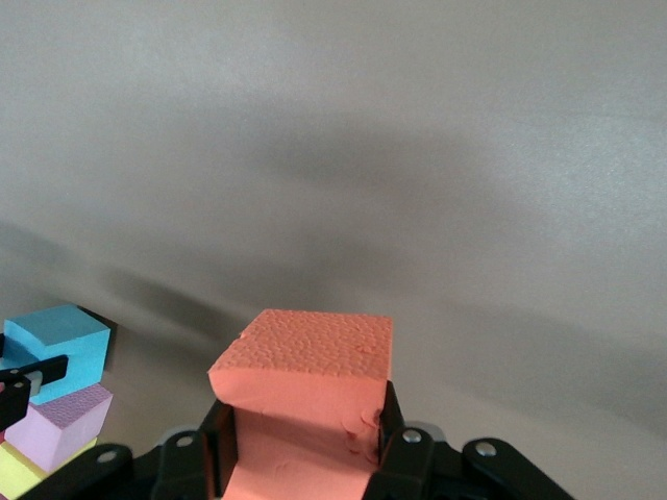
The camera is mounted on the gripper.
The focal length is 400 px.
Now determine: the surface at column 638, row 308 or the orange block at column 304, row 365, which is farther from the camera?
the surface at column 638, row 308
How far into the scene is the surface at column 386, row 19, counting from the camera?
271 mm
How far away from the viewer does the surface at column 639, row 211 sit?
250 mm
